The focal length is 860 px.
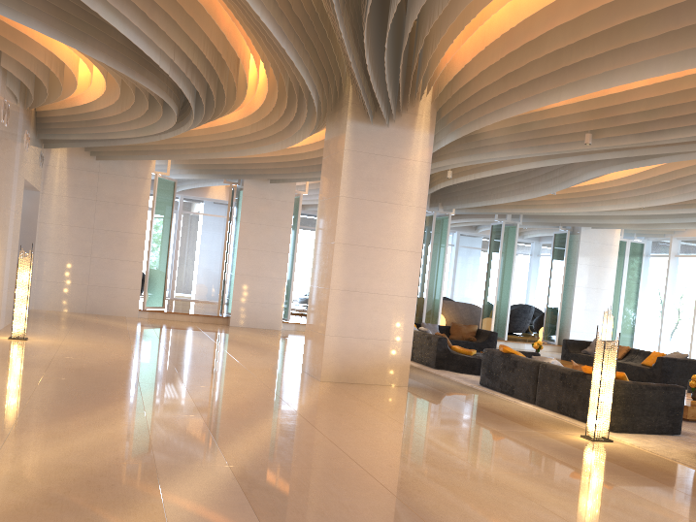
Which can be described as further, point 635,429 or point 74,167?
point 74,167

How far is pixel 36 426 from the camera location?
6927 mm

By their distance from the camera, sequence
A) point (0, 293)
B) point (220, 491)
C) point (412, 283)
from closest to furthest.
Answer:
point (220, 491), point (412, 283), point (0, 293)

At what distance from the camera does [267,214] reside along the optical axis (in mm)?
21072

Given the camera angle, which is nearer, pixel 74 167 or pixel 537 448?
pixel 537 448

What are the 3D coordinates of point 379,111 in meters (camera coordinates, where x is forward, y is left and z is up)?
(11.77, -0.43, 2.02)

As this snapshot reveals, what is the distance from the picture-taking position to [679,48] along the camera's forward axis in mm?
7074

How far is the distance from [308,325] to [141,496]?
7.54 m

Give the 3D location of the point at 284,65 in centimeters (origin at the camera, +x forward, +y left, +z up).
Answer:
(973, 68, 215)

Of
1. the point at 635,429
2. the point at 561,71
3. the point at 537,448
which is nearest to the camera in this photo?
the point at 537,448

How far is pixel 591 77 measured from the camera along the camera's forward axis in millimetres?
8520

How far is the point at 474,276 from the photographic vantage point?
30724 mm

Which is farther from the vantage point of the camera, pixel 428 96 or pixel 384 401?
pixel 428 96

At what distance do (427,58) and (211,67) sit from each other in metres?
3.08

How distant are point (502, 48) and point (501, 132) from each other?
153 inches

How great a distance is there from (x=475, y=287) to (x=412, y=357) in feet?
50.1

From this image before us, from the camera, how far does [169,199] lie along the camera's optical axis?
70.4ft

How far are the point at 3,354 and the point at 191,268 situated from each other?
17.0 metres

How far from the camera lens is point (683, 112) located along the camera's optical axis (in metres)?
9.62

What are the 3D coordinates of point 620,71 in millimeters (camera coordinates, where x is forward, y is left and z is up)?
(8088, -2586, 1801)

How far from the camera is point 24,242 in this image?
19423mm

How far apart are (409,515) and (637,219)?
16982 mm

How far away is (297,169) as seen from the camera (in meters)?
18.9
